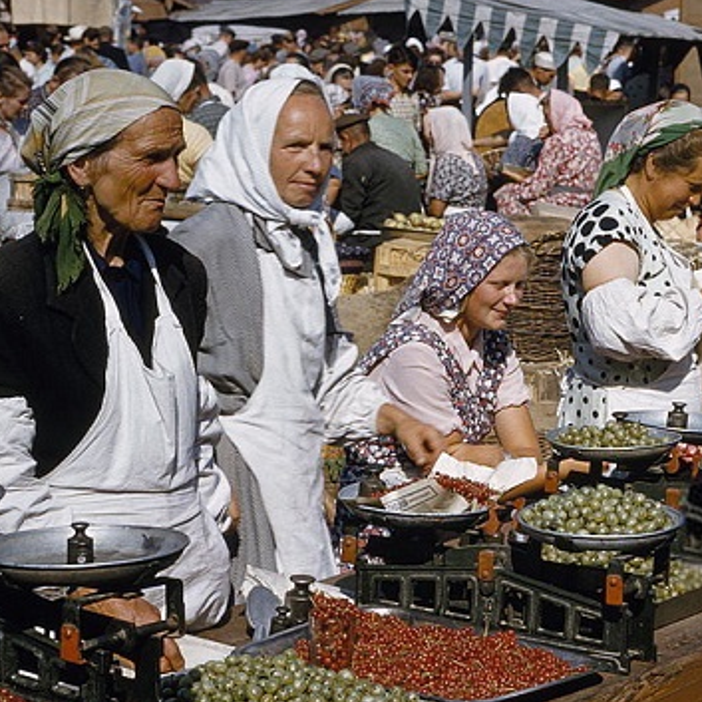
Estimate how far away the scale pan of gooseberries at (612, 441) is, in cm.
373.8
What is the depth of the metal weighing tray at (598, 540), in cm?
310.5
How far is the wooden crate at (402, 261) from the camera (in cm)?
893.0
